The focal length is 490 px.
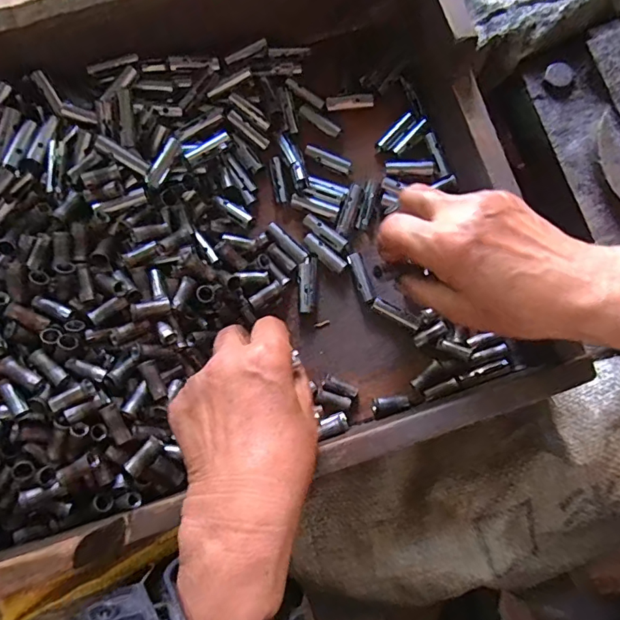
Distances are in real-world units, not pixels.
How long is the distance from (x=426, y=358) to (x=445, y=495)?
98 mm

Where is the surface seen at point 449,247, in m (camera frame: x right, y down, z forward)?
(0.074, -0.033, 0.258)

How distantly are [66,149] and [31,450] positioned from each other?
0.196 meters

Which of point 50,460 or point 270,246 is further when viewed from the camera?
point 270,246

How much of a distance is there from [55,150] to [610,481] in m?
0.440

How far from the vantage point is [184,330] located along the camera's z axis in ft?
1.111

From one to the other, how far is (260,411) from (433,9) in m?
0.288

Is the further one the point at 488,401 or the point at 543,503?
the point at 543,503

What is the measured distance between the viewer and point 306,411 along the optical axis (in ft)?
0.912

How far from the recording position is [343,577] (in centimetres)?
34.4

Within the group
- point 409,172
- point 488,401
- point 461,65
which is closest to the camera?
point 488,401

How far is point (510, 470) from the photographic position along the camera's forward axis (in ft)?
1.125

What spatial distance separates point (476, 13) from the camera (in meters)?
0.367

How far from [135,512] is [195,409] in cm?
8.5

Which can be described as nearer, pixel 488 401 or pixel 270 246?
pixel 488 401

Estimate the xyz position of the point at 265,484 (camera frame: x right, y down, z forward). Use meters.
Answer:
(-0.022, 0.085, 0.238)

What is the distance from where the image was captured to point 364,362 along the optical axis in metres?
0.360

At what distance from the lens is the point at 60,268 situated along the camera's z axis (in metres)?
0.306

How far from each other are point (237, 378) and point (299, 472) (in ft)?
0.190

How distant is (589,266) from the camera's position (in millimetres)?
255

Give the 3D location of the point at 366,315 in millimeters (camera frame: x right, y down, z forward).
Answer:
(43, 4, 366)

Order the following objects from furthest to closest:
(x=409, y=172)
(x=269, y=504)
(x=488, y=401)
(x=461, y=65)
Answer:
(x=409, y=172) > (x=461, y=65) > (x=488, y=401) > (x=269, y=504)

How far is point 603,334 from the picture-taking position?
250 mm
